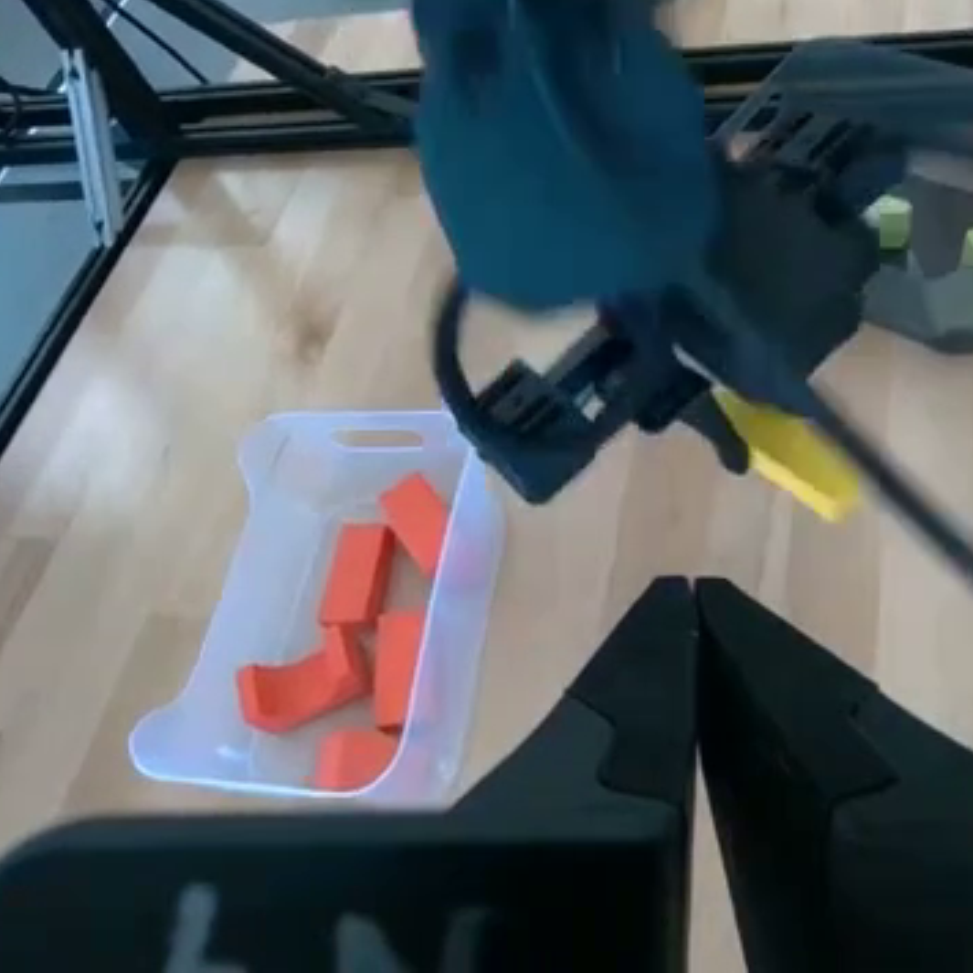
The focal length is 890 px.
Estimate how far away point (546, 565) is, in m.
0.499
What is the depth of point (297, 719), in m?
0.465
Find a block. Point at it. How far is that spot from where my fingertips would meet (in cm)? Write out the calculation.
Where the fingertips would meet: at (699, 630), depth ≈ 10.9 cm
Block: at (291, 694), depth ≈ 46.6 cm
Forward = object depth − fingertip depth = 46.6 − 10.9 = 35.7 cm
Right of the fingertips ≈ -18.0 cm
Down from the fingertips ≈ 9.5 cm
Total distance = √(forward² + right² + down²) = √(35.7² + (-18.0)² + 9.5²) = 41.1 cm
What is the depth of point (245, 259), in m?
0.694
